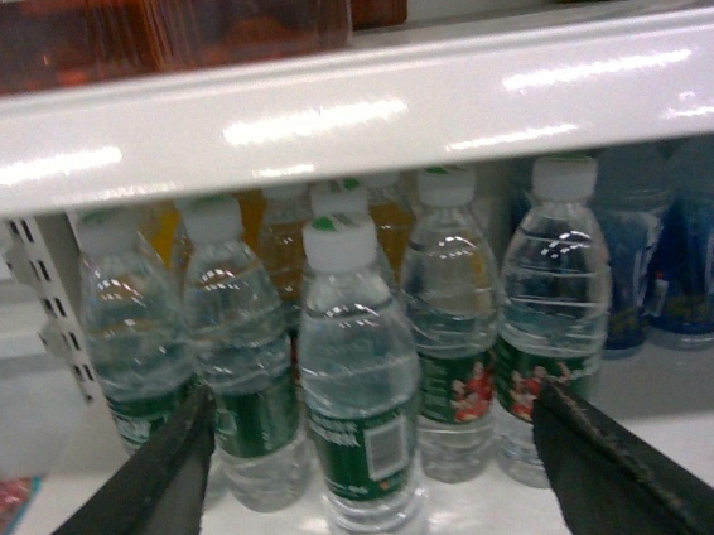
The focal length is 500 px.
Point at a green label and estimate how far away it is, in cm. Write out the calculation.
Pixel: (365, 453)
Edges: (319, 458), (414, 445)
Size in the image = √((414 - 319)² + (458 - 445)²) = 96 px
Real size ≈ 4.8 cm
Distance from the camera = focal length · real size / size in the image = 500 · 4.8 / 96 = 25.0 cm
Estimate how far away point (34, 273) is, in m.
0.55
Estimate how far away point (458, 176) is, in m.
0.27
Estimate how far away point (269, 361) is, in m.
0.30
